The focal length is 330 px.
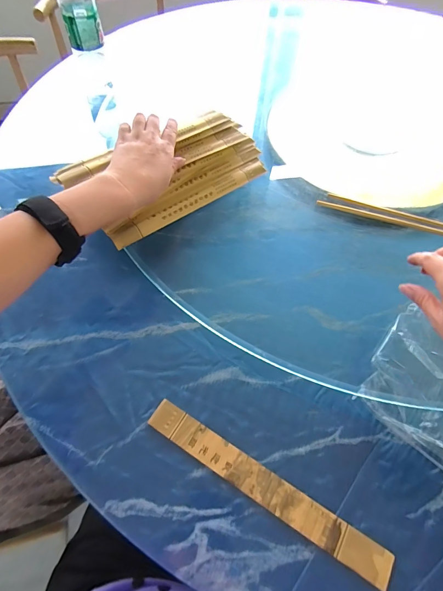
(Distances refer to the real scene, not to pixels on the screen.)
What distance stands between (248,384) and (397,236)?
30.5cm

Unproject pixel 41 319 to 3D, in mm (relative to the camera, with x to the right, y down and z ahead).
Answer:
(-223, 30, 415)

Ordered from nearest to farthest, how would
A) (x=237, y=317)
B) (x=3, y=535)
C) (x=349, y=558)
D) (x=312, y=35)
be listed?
1. (x=349, y=558)
2. (x=237, y=317)
3. (x=3, y=535)
4. (x=312, y=35)

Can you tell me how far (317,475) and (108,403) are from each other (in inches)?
9.28

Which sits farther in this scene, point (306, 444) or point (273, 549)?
point (306, 444)

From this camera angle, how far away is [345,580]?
302mm

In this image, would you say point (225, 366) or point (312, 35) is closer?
point (225, 366)

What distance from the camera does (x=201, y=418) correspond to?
1.198 ft

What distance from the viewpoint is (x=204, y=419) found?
1.199 ft

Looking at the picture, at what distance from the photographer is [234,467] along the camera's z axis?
34.2 centimetres

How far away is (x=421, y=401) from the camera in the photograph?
37.7 cm

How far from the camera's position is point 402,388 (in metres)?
0.382

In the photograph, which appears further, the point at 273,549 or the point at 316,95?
the point at 316,95

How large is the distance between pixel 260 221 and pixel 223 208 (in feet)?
0.186

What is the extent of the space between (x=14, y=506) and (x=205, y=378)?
16.40 inches

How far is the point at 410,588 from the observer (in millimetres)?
299

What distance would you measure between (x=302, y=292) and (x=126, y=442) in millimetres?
278

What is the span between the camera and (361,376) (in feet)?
1.268

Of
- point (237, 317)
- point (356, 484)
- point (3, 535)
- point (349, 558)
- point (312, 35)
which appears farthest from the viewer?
point (312, 35)

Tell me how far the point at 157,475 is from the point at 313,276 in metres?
0.304

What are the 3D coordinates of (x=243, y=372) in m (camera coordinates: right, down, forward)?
(0.026, 0.092, 0.398)

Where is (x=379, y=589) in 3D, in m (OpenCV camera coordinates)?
(0.139, 0.260, 0.295)

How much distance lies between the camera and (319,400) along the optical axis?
1.263 ft
